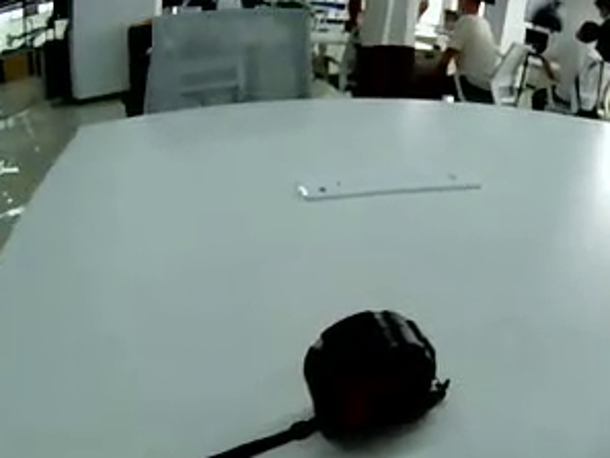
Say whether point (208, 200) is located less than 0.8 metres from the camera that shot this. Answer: yes
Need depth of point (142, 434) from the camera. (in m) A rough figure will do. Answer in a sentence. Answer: I'd estimate 0.28 metres.
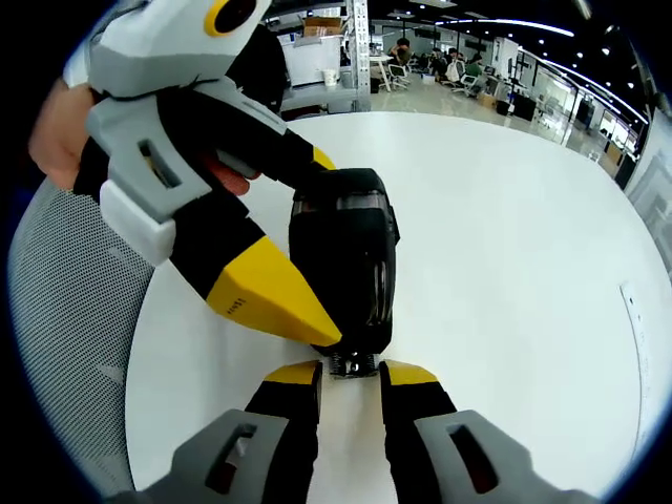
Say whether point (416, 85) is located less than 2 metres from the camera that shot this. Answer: no
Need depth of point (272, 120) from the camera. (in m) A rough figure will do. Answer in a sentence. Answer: I'd estimate 0.11 metres.
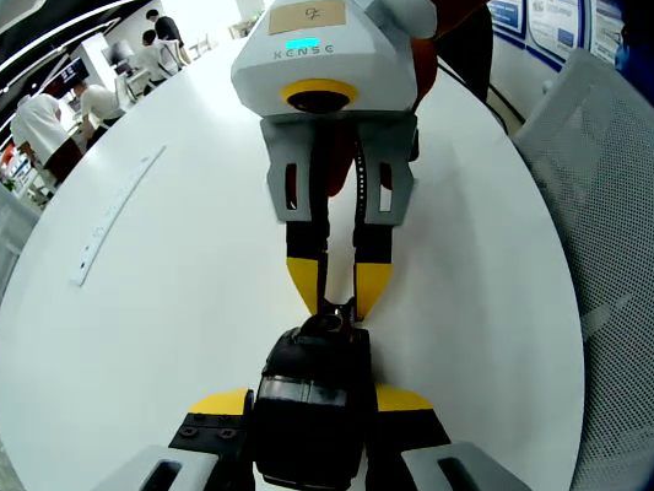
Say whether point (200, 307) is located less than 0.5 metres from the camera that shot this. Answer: yes
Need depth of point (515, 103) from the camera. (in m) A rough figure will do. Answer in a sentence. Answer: I'd estimate 1.28 metres.
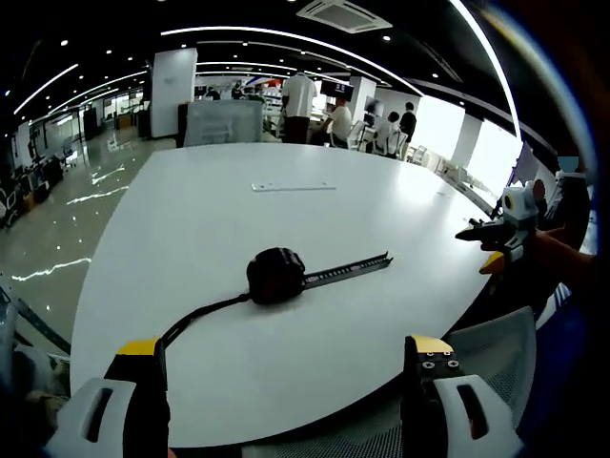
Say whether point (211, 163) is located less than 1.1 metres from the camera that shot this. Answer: yes
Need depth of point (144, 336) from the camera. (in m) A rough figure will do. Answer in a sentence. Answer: I'd estimate 0.22 metres.
